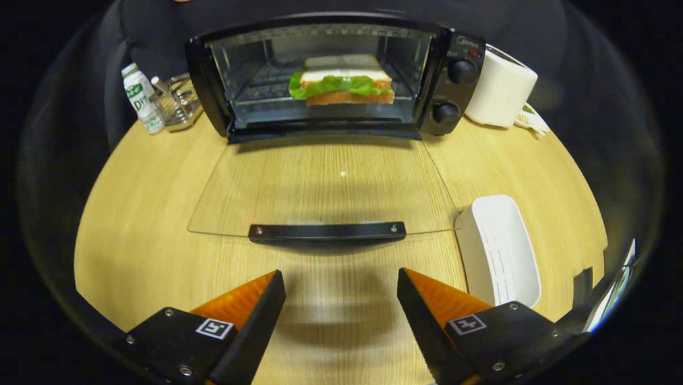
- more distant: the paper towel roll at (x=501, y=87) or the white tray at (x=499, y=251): the paper towel roll
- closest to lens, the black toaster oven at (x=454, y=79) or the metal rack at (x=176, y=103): the black toaster oven
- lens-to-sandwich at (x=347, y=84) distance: 20.2 centimeters
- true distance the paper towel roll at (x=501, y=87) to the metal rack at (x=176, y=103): 54.3 centimeters
